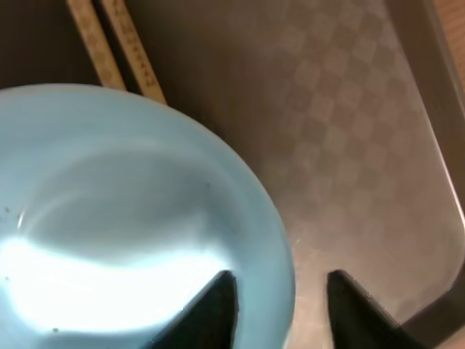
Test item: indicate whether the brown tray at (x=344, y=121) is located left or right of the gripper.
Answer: Right.
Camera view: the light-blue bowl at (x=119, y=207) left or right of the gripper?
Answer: Left.
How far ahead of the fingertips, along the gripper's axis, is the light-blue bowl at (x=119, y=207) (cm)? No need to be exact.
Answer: 3cm.
